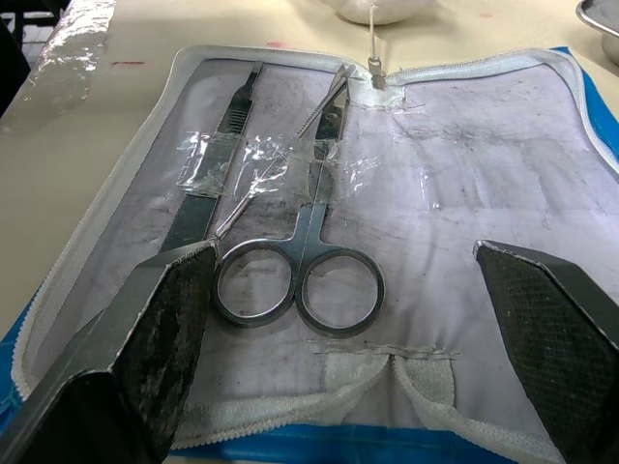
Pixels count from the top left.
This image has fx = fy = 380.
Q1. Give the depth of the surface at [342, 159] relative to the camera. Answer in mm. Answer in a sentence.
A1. That's 131 mm.

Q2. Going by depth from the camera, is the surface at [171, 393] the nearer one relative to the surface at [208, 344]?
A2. yep

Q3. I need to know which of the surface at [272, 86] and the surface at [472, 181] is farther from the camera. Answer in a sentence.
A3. The surface at [272, 86] sits farther back.

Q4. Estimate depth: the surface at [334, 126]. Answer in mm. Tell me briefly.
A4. About 142 mm.

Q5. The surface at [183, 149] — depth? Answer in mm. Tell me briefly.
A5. 132 mm or so.

